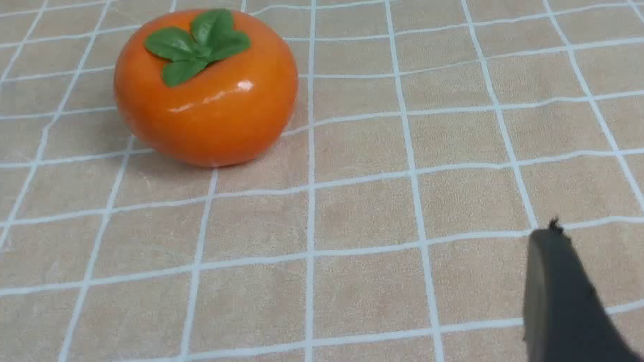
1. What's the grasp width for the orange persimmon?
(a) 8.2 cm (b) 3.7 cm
a
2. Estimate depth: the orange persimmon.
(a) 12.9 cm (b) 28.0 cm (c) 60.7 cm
b
